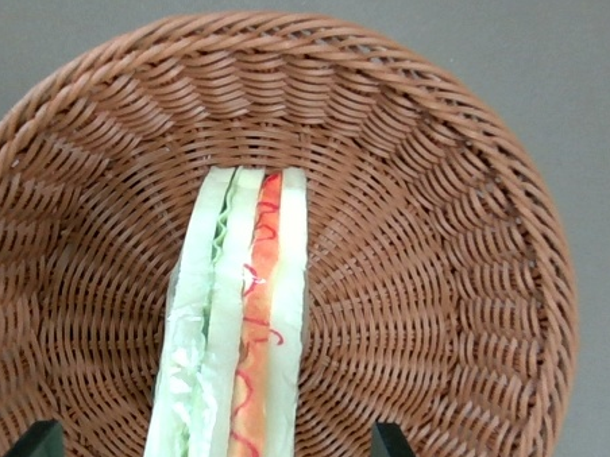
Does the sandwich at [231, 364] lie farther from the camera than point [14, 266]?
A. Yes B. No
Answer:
B. No
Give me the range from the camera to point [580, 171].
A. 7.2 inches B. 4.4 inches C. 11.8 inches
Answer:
C. 11.8 inches
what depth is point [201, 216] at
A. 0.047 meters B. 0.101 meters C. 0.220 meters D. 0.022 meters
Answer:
C. 0.220 meters
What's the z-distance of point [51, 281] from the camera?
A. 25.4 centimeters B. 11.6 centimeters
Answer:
A. 25.4 centimeters
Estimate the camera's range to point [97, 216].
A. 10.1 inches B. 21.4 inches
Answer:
A. 10.1 inches
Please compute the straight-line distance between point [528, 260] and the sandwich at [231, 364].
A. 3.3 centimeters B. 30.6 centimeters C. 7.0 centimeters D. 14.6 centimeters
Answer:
D. 14.6 centimeters
